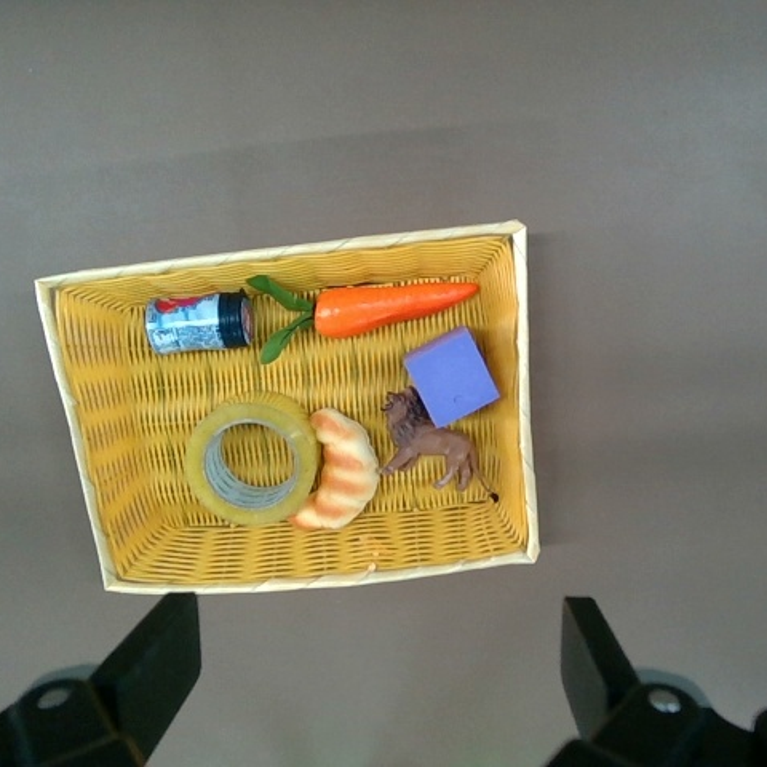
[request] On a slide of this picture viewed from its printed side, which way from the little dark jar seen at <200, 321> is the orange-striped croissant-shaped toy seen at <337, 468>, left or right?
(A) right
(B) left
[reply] A
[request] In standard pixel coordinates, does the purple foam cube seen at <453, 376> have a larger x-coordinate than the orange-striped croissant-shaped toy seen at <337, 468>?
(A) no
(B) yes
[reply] B
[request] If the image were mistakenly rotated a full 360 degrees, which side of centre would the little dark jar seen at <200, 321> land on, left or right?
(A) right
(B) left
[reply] B
